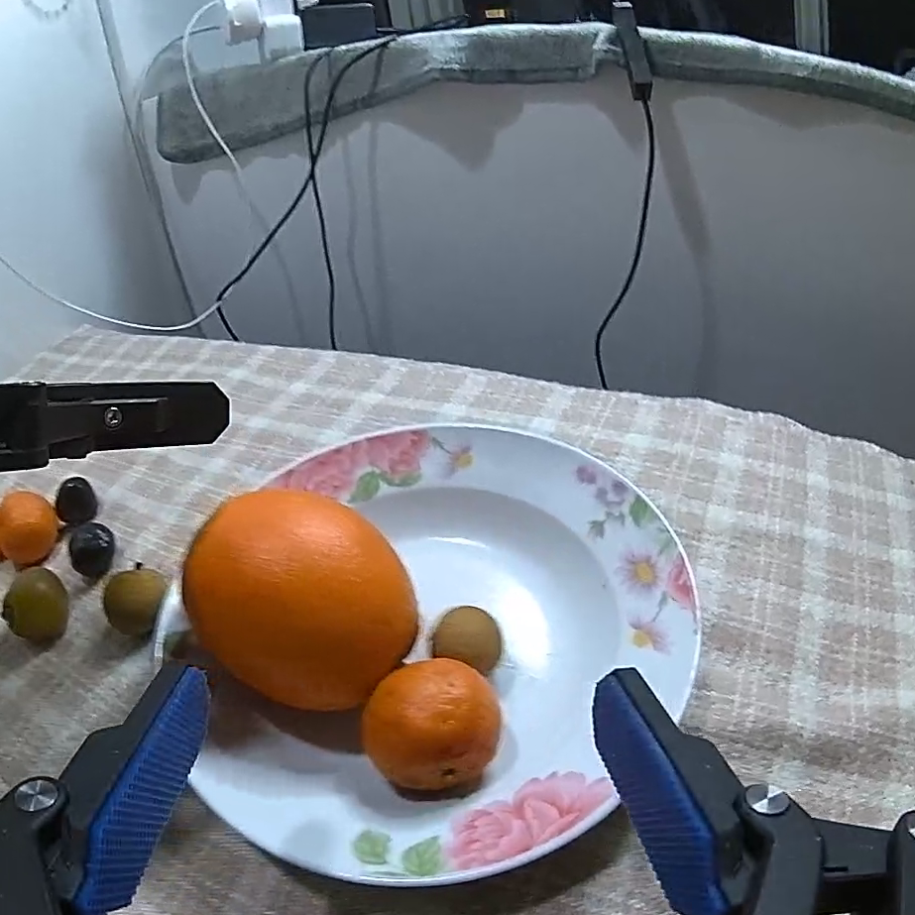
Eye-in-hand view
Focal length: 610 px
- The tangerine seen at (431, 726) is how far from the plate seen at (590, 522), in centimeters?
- Approx. 10.3 cm.
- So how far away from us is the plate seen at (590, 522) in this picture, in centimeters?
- Approx. 21.5 cm.
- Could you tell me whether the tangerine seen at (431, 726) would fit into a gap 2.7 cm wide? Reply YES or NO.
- NO.
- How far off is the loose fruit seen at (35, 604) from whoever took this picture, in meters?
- Approx. 0.228 m.
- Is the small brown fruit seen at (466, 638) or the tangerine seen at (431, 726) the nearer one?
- The tangerine.
